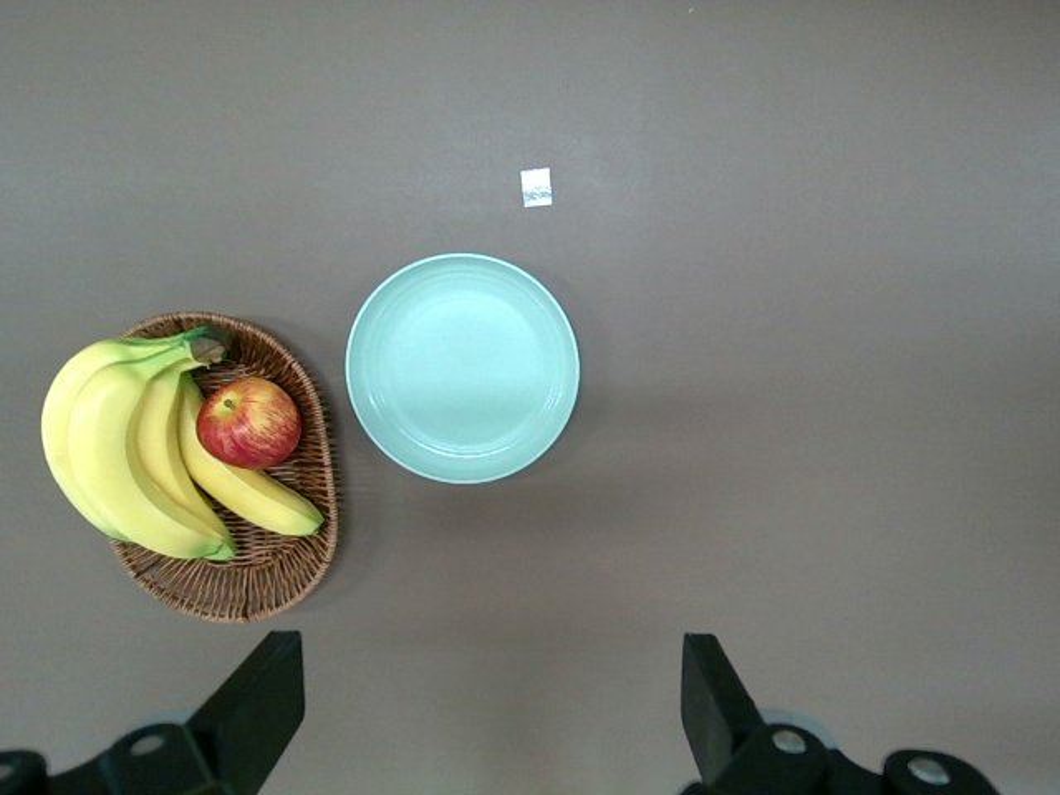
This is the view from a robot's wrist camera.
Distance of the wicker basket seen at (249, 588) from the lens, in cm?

approximately 59.2 cm

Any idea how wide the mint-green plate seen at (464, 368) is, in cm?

approximately 20.0 cm

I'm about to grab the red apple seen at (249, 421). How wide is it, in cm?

approximately 7.9 cm

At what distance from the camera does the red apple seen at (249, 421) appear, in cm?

approximately 50.2 cm

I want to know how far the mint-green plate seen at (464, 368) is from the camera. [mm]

approximately 566 mm

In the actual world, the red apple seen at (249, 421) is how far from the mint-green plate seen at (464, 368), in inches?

approximately 7.1 in

